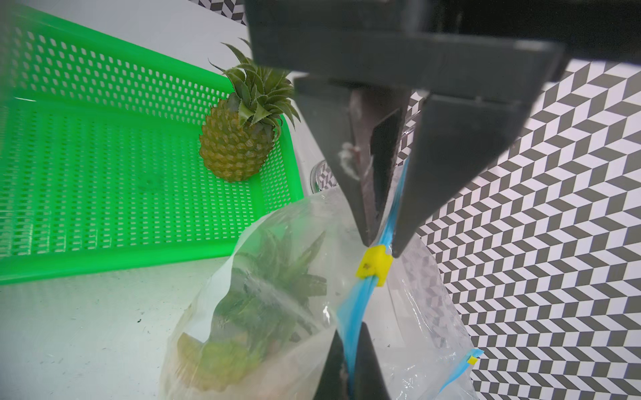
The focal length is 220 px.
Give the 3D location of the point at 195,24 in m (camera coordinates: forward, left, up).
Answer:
(0.500, 0.307, 0.381)

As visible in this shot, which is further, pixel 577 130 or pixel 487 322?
pixel 487 322

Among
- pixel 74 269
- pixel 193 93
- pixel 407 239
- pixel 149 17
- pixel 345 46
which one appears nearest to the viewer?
pixel 345 46

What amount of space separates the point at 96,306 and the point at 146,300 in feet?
0.141

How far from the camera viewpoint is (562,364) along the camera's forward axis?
1.338 feet

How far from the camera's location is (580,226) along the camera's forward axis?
0.374m

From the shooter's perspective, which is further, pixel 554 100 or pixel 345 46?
pixel 554 100

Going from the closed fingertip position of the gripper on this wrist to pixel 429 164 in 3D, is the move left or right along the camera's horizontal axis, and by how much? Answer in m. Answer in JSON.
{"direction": "right", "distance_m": 0.021}

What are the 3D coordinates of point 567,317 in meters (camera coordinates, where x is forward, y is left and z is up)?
(0.397, -0.418, -0.183)

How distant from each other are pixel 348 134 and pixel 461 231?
20.76 inches

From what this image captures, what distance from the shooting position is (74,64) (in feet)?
0.869

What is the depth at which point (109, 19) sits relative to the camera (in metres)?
0.383

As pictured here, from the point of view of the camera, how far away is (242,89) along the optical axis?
276mm

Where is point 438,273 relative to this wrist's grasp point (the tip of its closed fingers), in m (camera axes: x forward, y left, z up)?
(0.439, -0.245, -0.095)

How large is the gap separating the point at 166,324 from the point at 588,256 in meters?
0.641

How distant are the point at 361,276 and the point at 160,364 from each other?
1.010 ft

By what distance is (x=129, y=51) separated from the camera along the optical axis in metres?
0.275

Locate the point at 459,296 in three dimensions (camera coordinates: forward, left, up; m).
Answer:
(0.521, -0.295, -0.192)

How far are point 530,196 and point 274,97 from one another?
470mm

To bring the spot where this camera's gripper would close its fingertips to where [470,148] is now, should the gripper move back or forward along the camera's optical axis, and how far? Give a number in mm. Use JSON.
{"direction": "back", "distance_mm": 41}

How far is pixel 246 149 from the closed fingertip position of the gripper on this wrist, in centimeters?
29.5

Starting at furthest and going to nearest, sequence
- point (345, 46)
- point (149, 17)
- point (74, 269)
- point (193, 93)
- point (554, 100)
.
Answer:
point (149, 17)
point (554, 100)
point (193, 93)
point (74, 269)
point (345, 46)

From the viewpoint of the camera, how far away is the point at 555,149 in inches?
15.11

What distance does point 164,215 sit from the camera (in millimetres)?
317

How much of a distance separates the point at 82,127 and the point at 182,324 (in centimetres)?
27.9

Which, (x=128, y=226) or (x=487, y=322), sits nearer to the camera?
(x=128, y=226)

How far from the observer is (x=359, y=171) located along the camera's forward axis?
73 mm
